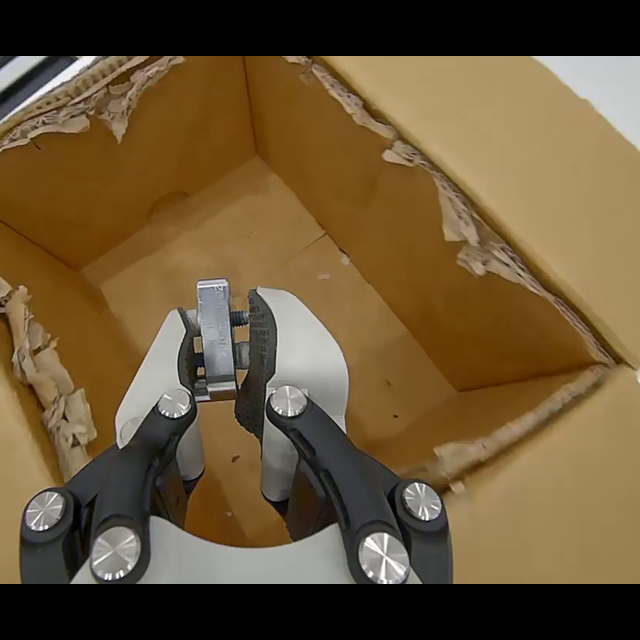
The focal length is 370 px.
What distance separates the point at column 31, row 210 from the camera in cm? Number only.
23.3
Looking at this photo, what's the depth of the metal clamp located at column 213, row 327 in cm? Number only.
11.5
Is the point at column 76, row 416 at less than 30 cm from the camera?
yep
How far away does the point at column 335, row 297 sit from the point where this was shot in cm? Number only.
33.5
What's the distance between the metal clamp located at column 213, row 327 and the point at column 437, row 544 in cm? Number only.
8.2
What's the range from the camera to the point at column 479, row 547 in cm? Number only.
15.0
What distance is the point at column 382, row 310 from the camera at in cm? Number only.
33.2
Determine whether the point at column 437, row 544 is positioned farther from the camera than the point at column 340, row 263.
nope
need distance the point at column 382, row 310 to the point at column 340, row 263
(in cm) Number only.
5.7
